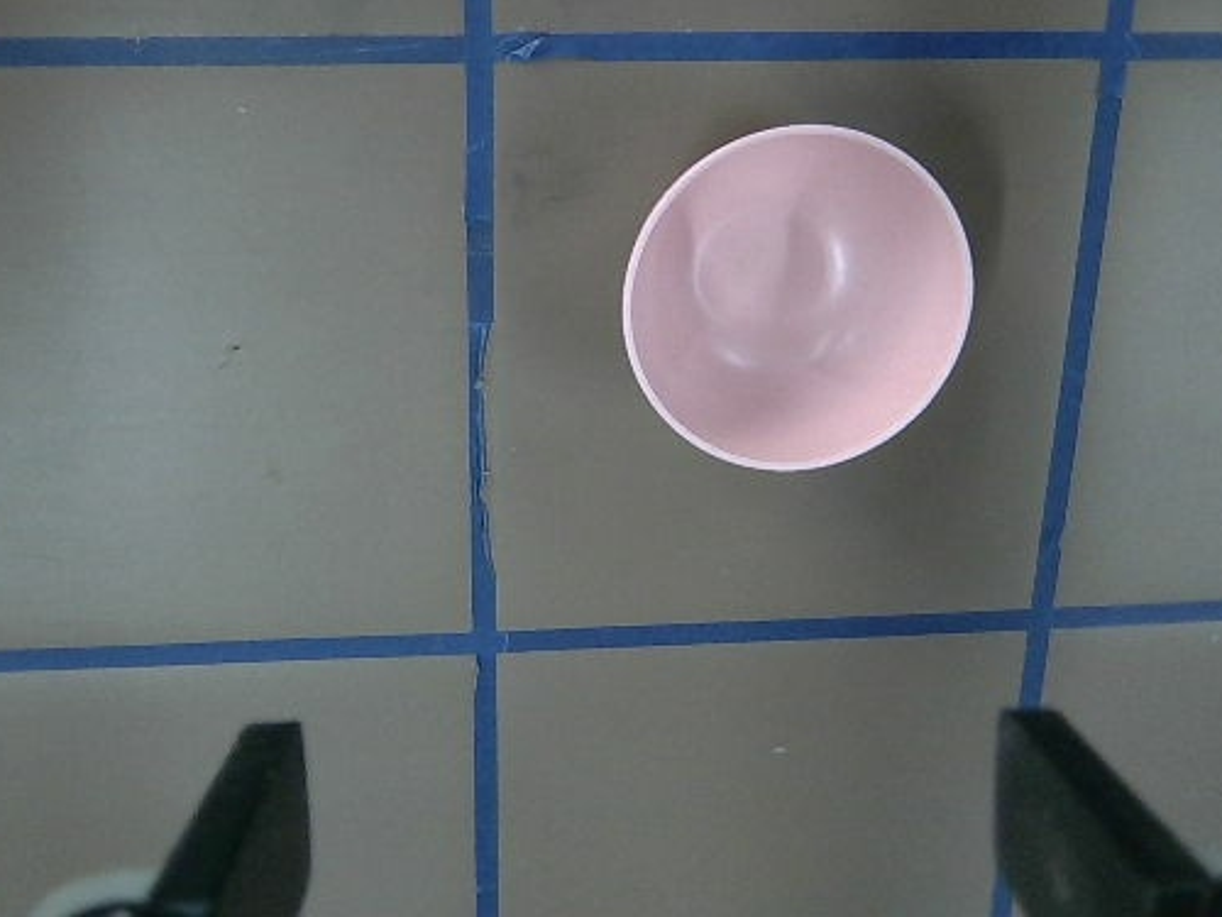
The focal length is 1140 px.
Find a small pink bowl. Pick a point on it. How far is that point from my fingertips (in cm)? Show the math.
Where the fingertips would meet: pixel (644, 742), depth ≈ 16.0 cm
Small pink bowl: pixel (802, 267), depth ≈ 42.5 cm
Forward = object depth − fingertip depth = 42.5 − 16.0 = 26.5 cm
Right of the fingertips ≈ 7.9 cm
Down from the fingertips ≈ -8.3 cm
Distance = √(forward² + right² + down²) = √(26.5² + 7.9² + (-8.3)²) = 28.9 cm
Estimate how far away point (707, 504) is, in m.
0.458
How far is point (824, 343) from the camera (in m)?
0.428
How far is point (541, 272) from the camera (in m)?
0.426
